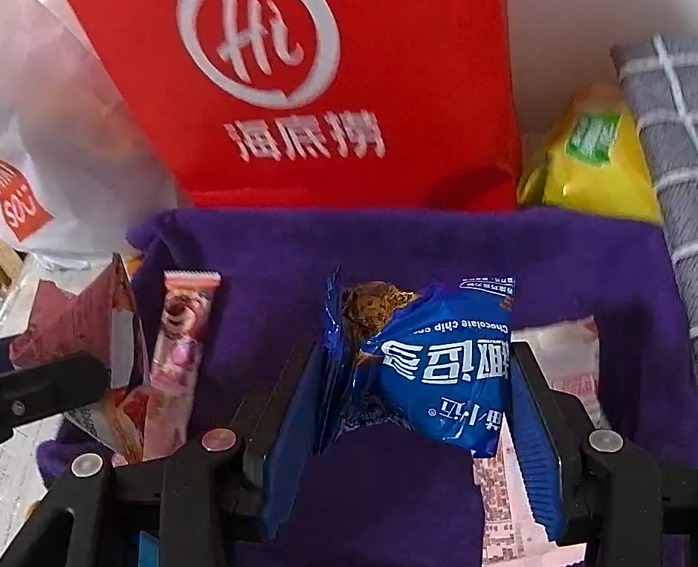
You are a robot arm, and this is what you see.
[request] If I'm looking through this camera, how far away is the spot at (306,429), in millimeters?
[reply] 104
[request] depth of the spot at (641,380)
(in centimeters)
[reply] 17.2
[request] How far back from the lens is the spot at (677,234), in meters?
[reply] 0.181
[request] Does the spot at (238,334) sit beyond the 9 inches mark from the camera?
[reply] Yes
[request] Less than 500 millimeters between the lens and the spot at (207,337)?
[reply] Yes
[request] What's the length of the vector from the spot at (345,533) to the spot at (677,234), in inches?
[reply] 8.6
